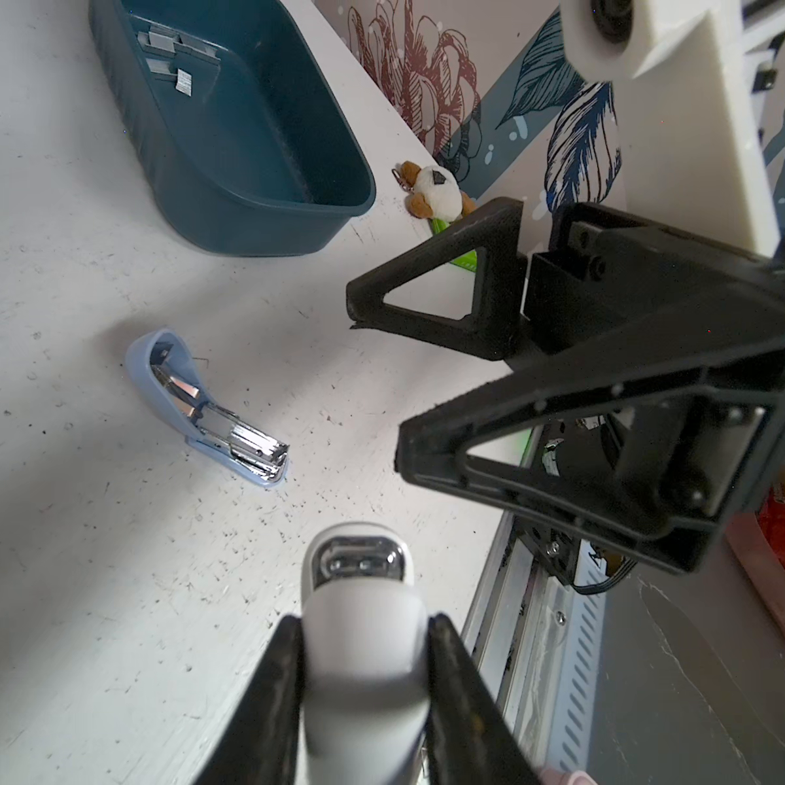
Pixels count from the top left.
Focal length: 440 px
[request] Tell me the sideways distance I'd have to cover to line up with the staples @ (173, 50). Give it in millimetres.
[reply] left: 151 millimetres
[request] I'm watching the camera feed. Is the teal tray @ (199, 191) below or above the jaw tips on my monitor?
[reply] above
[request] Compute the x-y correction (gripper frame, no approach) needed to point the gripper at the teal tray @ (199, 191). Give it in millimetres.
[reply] left: 92 millimetres / up: 65 millimetres
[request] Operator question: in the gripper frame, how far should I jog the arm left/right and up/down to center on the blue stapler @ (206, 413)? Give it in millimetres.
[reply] left: 83 millimetres / down: 35 millimetres
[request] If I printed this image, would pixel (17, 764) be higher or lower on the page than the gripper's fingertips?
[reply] lower
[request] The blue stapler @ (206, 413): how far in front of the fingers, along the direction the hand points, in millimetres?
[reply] 149 millimetres
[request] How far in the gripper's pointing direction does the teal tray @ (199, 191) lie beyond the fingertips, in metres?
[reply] 0.219 metres
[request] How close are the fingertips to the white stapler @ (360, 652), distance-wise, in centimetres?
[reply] 1.9 centimetres
